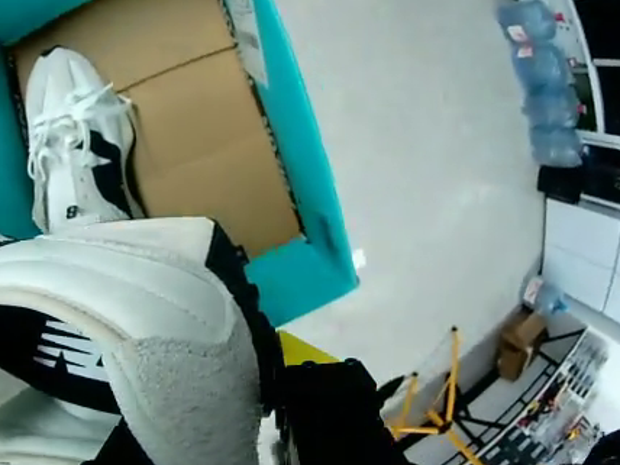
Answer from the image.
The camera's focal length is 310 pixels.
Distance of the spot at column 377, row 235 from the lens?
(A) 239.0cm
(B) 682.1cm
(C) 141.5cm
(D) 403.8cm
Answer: (C)
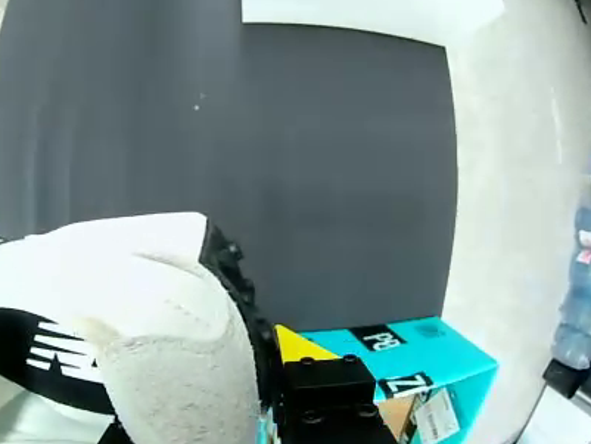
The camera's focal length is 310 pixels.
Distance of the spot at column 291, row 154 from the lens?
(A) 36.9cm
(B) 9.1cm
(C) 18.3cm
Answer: (A)
